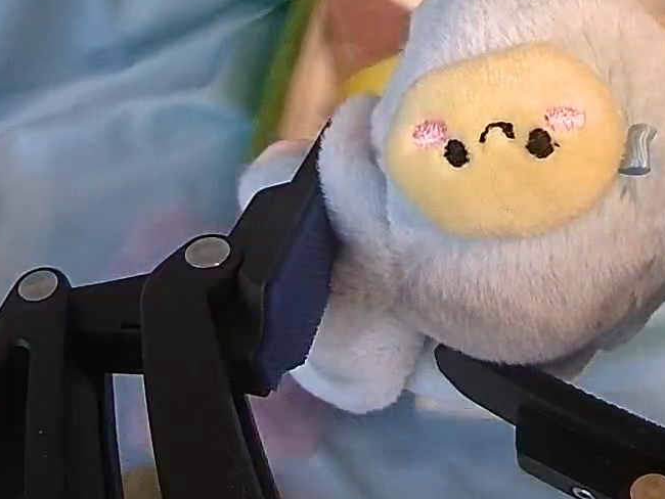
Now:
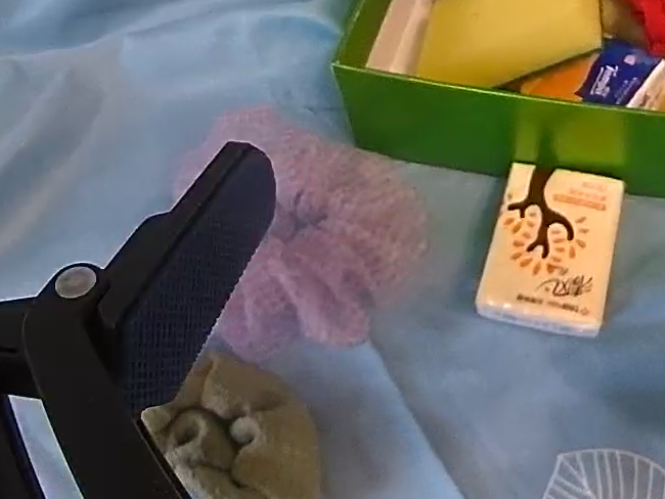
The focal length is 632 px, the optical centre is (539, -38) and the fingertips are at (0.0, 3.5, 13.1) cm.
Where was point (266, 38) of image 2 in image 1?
[164, 128]
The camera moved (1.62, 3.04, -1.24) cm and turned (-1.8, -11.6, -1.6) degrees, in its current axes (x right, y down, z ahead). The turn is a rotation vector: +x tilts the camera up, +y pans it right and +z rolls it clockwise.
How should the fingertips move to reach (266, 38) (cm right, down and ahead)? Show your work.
Same point in image 1: (164, 128)
Lens distortion: too large to triangulate
Depth ≈ 33.6 cm
Right of the camera ≈ -15.6 cm
Down from the camera ≈ 4.4 cm
From the fingertips = (right, down, depth) - fingertips = (-15.6, 4.4, 33.6) - (0.0, 3.5, 13.1) = (-15.6, 0.9, 20.5) cm
If I closed now, would that point be between the fingertips? no
